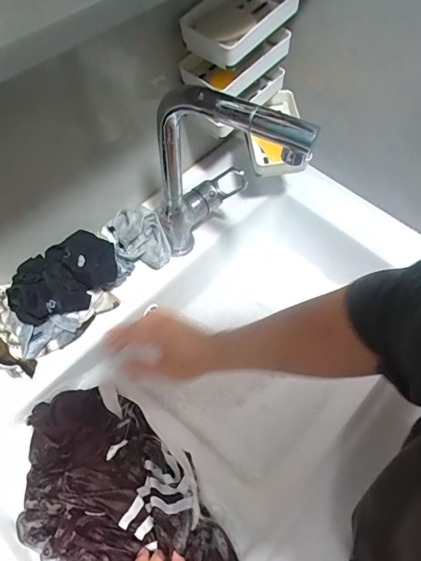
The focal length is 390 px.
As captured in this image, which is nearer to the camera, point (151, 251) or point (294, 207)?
point (151, 251)

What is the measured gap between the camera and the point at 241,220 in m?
0.63

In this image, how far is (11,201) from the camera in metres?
0.50

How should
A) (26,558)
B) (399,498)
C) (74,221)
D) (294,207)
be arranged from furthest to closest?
1. (294,207)
2. (74,221)
3. (26,558)
4. (399,498)

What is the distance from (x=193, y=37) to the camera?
0.41m

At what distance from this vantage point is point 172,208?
19.36 inches

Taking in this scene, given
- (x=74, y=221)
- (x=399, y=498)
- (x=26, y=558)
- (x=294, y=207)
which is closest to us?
(x=399, y=498)

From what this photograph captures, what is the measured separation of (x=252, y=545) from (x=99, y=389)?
24.4cm

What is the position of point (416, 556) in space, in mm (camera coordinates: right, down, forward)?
(112, 150, 214)

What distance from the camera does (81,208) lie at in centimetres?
51.0

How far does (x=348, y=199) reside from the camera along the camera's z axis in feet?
1.97

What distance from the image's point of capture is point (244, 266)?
25.02 inches

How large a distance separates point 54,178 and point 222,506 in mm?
428

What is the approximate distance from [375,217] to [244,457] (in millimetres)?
392

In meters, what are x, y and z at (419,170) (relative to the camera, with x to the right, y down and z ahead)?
(0.238, -0.125, 0.447)

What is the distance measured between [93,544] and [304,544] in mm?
210

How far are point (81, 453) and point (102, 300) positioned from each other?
0.18 metres

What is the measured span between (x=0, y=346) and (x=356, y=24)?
525 mm

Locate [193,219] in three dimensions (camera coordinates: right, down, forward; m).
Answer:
(-0.022, -0.081, 0.521)

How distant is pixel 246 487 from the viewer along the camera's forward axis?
1.628 feet

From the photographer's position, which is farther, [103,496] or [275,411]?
[275,411]

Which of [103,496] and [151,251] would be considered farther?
[151,251]

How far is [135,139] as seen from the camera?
0.58 meters
